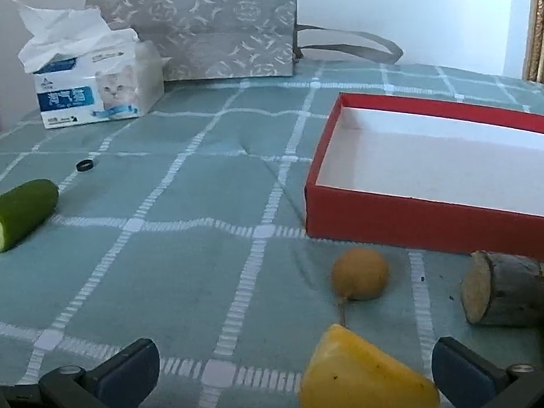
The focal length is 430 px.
Is it false that the yellow fruit wedge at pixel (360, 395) is closer to the camera than the small brown fruit at pixel (360, 273)? -> no
If the left half of the photo were blacked out, could you still see the yellow fruit wedge? -> yes
Relative to the yellow fruit wedge, does the small brown fruit at pixel (360, 273) belong to the background or the foreground of the shot? -> the background
